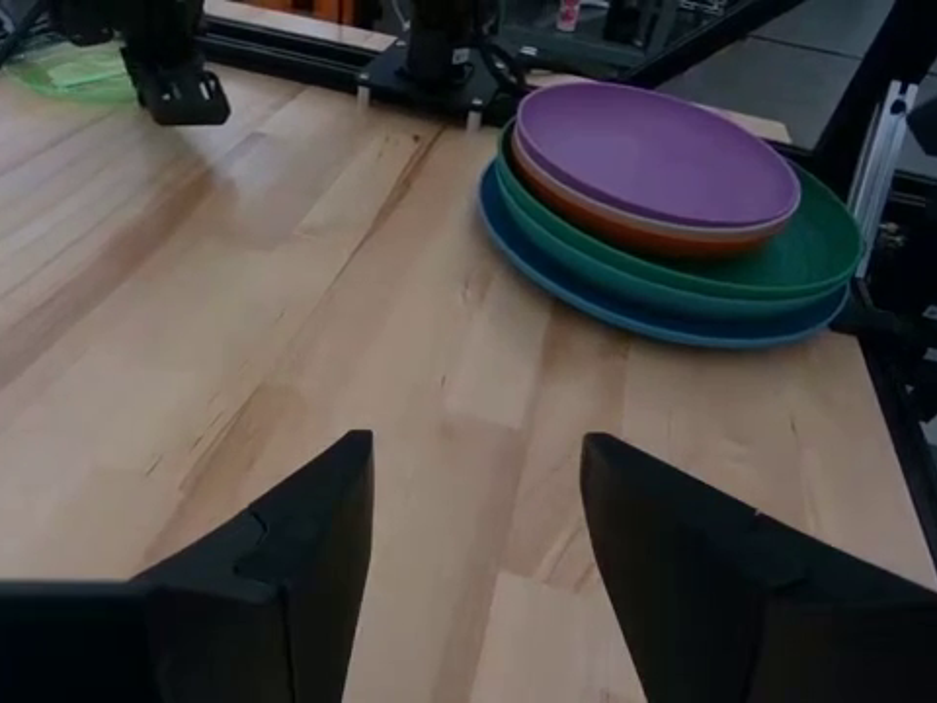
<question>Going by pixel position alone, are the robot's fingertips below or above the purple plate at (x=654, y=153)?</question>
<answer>below</answer>
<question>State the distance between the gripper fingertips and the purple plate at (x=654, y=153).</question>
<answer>38.9 centimeters</answer>
